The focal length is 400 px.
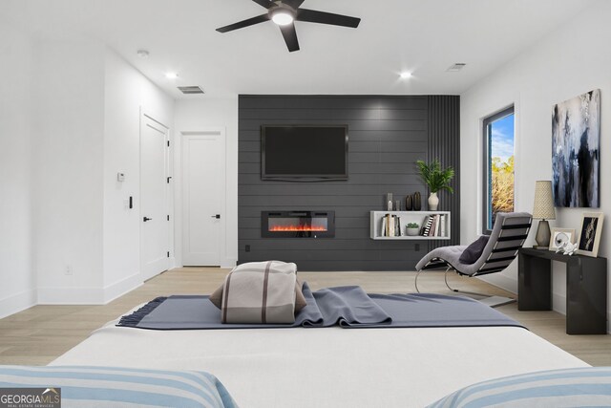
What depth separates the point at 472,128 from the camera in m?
5.89

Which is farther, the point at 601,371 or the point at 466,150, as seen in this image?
the point at 466,150

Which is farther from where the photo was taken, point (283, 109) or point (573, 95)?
point (283, 109)

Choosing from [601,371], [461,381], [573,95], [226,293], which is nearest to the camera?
[601,371]

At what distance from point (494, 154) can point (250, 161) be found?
11.6 feet

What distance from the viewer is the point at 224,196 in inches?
259

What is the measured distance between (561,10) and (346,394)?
396cm

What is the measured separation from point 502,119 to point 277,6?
3462mm

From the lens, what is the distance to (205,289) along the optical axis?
4.87 meters

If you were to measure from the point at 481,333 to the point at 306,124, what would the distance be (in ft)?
17.1

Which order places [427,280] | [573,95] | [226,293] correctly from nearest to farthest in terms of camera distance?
[226,293]
[573,95]
[427,280]

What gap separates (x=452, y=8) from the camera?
11.5 feet

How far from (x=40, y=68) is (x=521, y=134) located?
5206 mm

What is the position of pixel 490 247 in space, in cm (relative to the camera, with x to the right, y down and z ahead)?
(178, 42, 389)

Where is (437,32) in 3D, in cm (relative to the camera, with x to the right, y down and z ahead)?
(131, -170, 401)

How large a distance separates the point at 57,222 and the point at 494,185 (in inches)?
209

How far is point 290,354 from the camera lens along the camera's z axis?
4.01 ft

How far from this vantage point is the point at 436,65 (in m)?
4.99

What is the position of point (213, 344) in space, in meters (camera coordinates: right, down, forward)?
(-0.30, 0.46, 1.34)

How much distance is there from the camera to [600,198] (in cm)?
336

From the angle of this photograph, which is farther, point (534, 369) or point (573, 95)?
point (573, 95)

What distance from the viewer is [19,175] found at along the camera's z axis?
12.8 feet

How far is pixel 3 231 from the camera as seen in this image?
371cm
